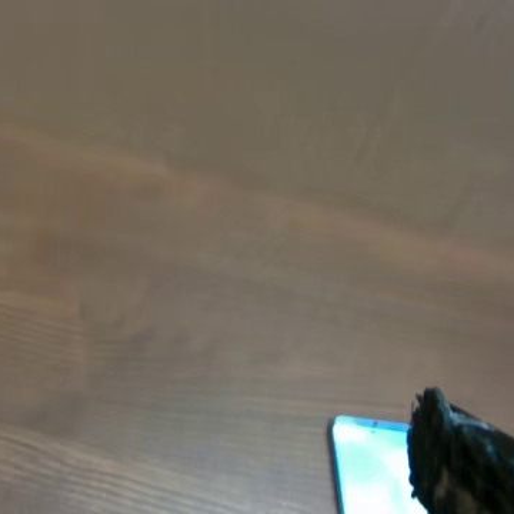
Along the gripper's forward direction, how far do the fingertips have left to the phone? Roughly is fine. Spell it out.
Two hundred three millimetres
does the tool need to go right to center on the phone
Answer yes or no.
Yes
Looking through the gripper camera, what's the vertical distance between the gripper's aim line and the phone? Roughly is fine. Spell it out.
Two hundred twenty-eight millimetres down
